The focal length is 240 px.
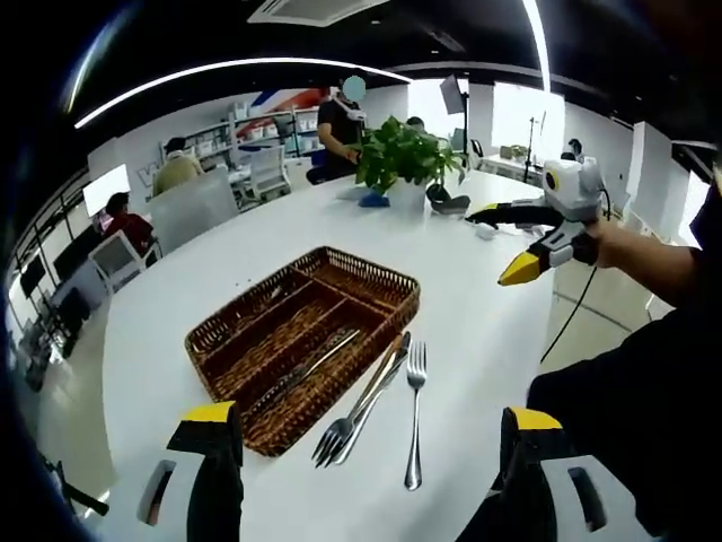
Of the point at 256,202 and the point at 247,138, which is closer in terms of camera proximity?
the point at 256,202

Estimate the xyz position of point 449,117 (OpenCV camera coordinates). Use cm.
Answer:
(151.1, -351.1, 368.3)

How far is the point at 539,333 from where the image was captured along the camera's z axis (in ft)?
1.15

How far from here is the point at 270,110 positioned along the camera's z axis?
10.770 feet

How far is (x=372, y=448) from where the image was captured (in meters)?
0.24

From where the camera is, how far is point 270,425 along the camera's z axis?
0.25m

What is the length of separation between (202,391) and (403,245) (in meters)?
0.54

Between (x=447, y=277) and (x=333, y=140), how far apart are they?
1204 millimetres

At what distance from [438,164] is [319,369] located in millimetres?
653

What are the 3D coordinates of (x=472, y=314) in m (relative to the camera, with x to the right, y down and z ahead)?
(0.174, 0.039, 0.399)

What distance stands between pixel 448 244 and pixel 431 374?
389 mm

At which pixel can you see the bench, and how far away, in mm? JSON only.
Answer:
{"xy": [474, 339], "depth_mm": 357}

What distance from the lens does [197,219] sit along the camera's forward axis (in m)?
0.89

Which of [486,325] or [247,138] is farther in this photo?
[247,138]

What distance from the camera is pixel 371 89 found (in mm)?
4126

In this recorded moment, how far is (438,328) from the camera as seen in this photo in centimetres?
38.0

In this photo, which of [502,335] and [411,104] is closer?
[502,335]

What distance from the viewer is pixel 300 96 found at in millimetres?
3496
